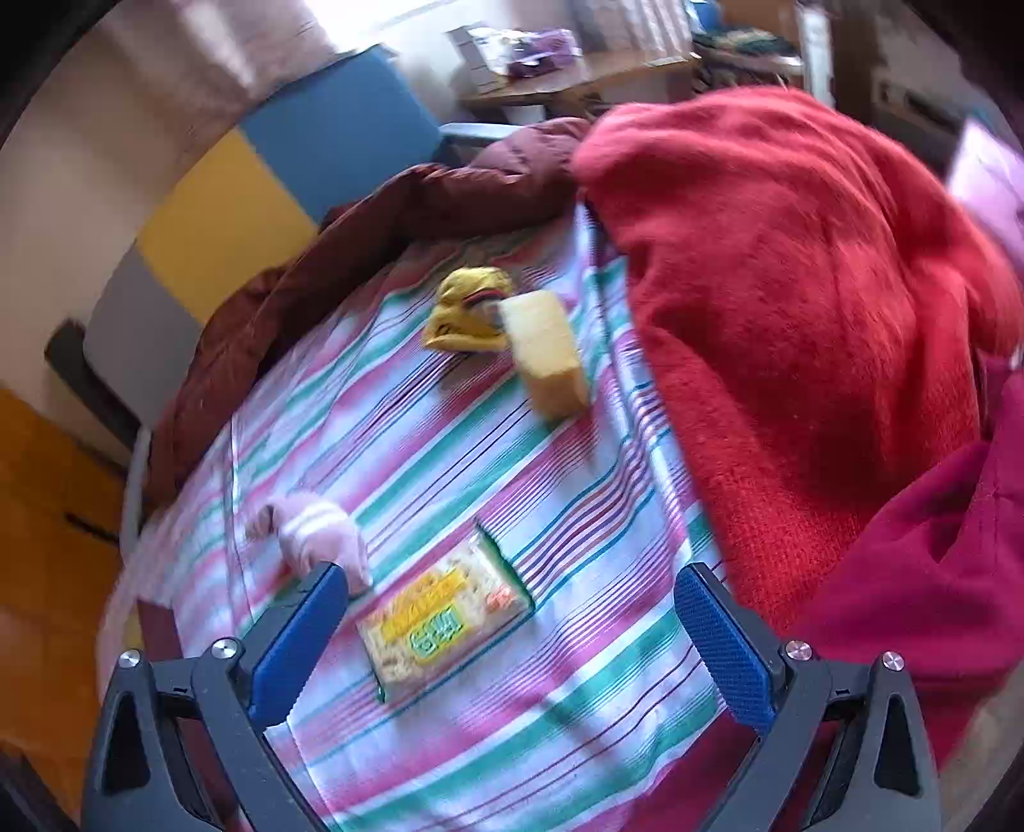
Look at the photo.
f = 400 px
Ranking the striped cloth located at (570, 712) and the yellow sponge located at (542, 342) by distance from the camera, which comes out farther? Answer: The yellow sponge, I'd say.
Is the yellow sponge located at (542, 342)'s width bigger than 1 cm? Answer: Yes.
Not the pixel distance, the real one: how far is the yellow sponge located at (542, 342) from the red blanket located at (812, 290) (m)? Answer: Close to 0.148 m.
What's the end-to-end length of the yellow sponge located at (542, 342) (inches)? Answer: Estimated 3.0 in.
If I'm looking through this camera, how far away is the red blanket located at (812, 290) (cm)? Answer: It's 14.1 cm away.
